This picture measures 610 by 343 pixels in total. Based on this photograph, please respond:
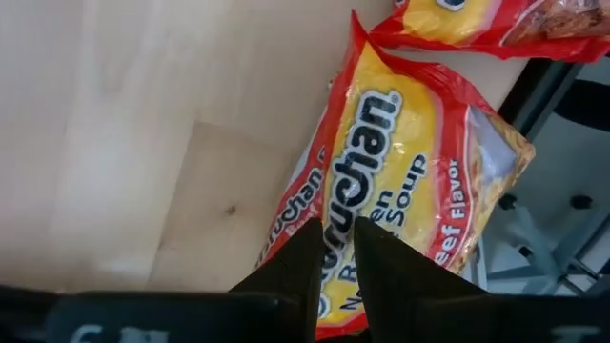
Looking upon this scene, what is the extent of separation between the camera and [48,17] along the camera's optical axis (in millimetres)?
111

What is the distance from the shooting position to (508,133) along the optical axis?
0.423ft

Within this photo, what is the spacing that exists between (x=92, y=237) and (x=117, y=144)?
5.1 centimetres

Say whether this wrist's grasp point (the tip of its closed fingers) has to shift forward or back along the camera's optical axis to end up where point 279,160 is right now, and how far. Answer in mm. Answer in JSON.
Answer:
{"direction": "forward", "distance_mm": 41}

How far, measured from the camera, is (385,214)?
113mm

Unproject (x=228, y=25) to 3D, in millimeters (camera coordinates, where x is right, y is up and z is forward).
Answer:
(-32, 60, 122)

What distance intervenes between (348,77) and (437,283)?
0.233ft

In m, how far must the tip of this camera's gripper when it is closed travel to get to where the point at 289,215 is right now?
0.023

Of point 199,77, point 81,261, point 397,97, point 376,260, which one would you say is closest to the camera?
point 376,260

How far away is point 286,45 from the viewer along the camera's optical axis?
0.130 meters

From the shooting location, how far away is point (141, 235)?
15.3 centimetres

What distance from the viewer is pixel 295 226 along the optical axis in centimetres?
12.1

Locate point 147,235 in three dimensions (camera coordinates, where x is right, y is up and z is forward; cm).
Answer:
(-8.0, -3.0, 15.3)

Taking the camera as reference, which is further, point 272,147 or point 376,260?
point 272,147

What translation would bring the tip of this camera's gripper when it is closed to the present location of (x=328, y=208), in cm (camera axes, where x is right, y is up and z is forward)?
(-0.3, 0.7, 0.1)

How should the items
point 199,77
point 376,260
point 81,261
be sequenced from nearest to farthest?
1. point 376,260
2. point 199,77
3. point 81,261

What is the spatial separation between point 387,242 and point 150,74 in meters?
0.112

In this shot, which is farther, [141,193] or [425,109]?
[141,193]

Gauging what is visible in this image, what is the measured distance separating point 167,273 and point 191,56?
113 mm

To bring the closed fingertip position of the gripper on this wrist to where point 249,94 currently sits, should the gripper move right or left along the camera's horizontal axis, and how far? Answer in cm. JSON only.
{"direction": "left", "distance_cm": 3.6}

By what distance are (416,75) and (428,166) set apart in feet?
0.112

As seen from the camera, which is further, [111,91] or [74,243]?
[74,243]

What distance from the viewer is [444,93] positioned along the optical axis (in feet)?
0.382

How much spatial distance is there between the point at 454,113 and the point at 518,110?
0.261 feet

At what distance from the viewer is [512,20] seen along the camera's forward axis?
0.386 ft

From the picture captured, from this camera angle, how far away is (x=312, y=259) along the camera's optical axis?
72 millimetres

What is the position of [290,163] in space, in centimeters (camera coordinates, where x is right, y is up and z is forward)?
(-0.9, 0.6, 15.2)
